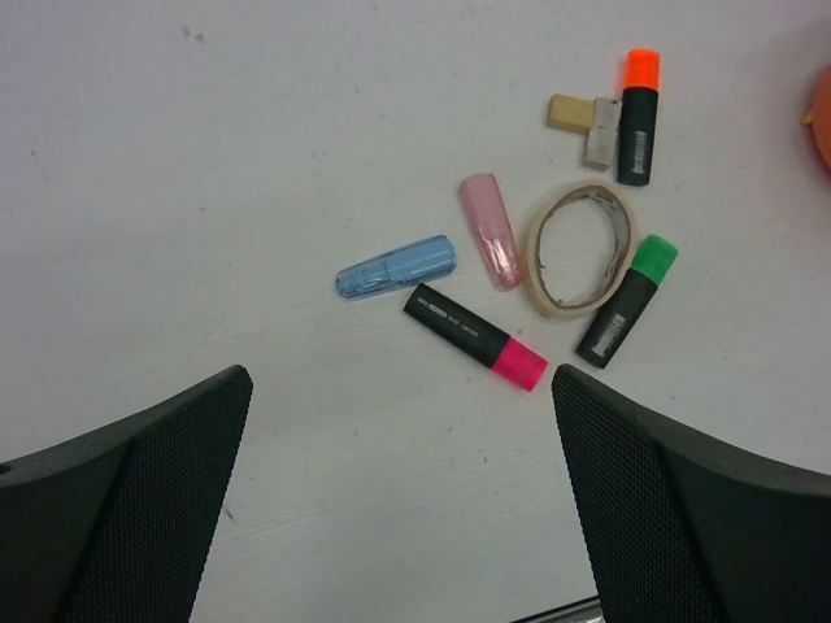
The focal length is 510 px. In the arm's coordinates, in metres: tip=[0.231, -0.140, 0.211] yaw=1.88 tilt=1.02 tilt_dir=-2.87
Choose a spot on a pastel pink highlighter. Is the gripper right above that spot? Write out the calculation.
Pastel pink highlighter: pixel (483, 201)
Spot straight below the gripper: (388, 404)
Error right in the picture ≈ 0.066 m
Error up in the picture ≈ 0.142 m
Picture right, in the arm's axes = (cos(yaw), sin(yaw)) = (cos(1.88), sin(1.88)) = (-0.304, 0.953)
Picture up, in the arm's axes = (-sin(yaw), cos(yaw)) = (-0.953, -0.304)
Move = error right × picture right + error up × picture up = 0.066 × (-0.304, 0.953) + 0.142 × (-0.953, -0.304) = (-0.155, 0.020) m
New position = tip + move = (0.231, -0.140) + (-0.155, 0.020) = (0.076, -0.120) m
Length of the move = √((-0.155)² + 0.020²) = 0.156 m
Lined up (within 0.02 m)? 0.156 ≥ 0.02, so no
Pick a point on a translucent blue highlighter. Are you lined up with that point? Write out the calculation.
Translucent blue highlighter: pixel (425, 260)
Spot straight below the gripper: (388, 404)
Error right in the picture ≈ 0.024 m
Error up in the picture ≈ 0.098 m
Picture right, in the arm's axes = (cos(yaw), sin(yaw)) = (cos(1.88), sin(1.88)) = (-0.304, 0.953)
Picture up, in the arm's axes = (-sin(yaw), cos(yaw)) = (-0.953, -0.304)
Move = error right × picture right + error up × picture up = 0.024 × (-0.304, 0.953) + 0.098 × (-0.953, -0.304) = (-0.101, -0.007) m
New position = tip + move = (0.231, -0.140) + (-0.101, -0.007) = (0.130, -0.147) m
Length of the move = √((-0.101)² + (-0.007)²) = 0.101 m
Lined up (within 0.02 m)? 0.101 ≥ 0.02, so no
